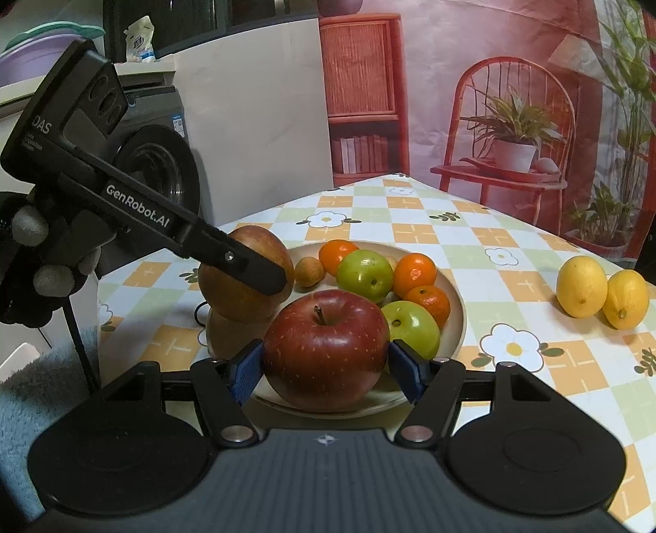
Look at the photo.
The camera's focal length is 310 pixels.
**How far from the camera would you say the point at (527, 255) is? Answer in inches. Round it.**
12 inches

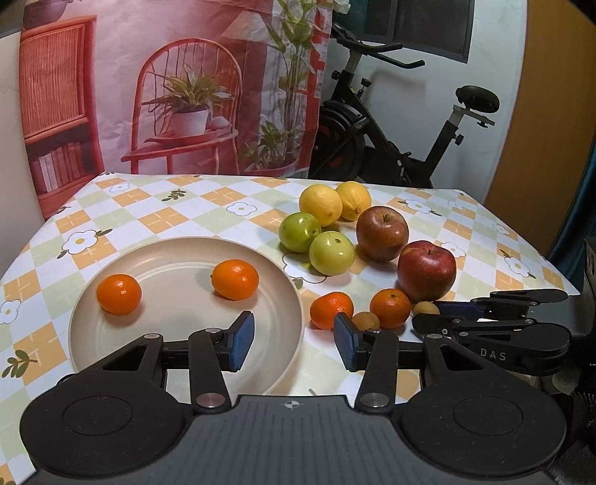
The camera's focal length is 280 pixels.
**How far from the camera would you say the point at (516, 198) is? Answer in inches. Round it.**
28 inches

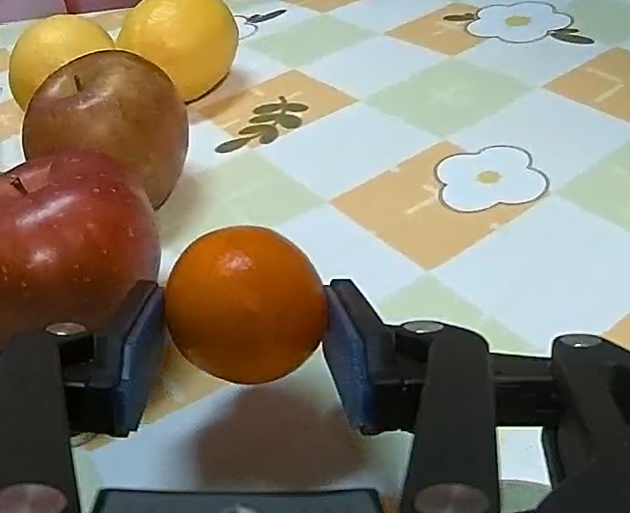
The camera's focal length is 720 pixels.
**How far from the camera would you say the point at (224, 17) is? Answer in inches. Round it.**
13 inches

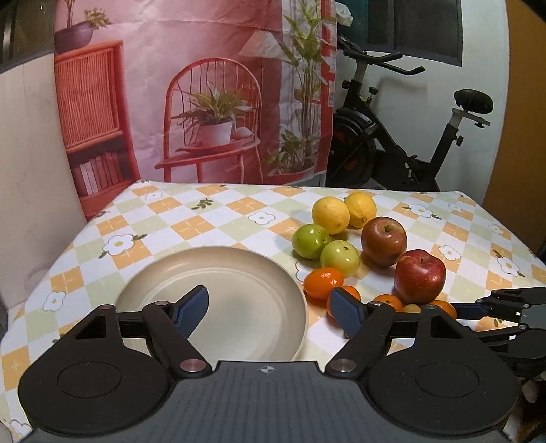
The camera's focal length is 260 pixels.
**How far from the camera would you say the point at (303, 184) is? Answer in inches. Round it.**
53 inches

